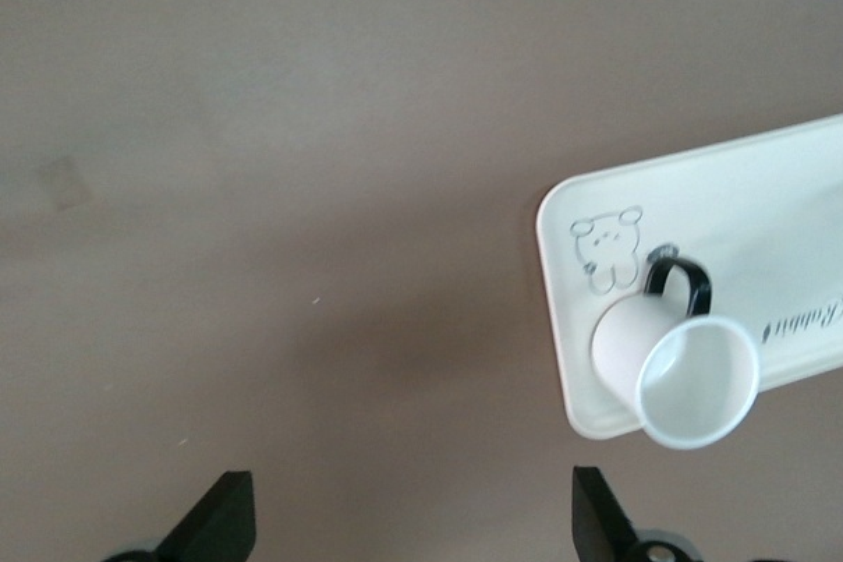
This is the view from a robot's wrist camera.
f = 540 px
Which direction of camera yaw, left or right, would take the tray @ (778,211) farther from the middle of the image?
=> left
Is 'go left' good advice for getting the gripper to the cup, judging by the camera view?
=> no
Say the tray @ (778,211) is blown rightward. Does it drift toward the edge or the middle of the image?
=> the edge
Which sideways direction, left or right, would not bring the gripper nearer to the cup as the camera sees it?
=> left
